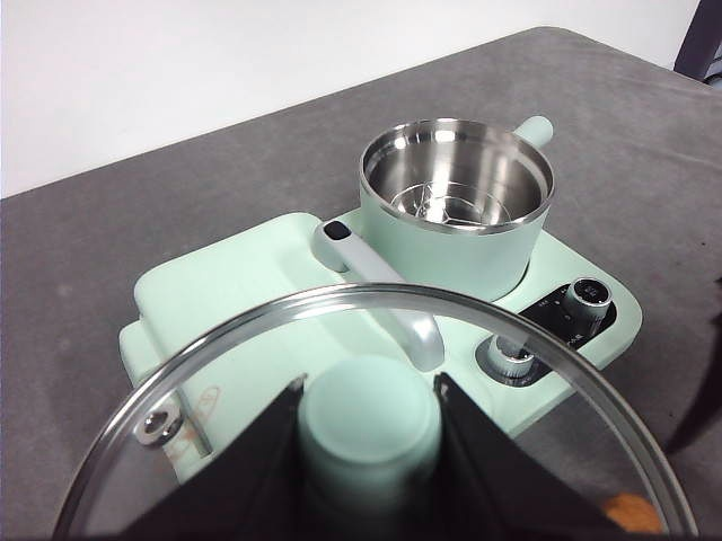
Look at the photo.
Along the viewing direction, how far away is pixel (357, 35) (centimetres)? 77.6 cm.
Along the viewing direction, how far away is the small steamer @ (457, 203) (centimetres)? 48.7 cm.
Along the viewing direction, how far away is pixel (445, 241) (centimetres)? 37.4 cm.
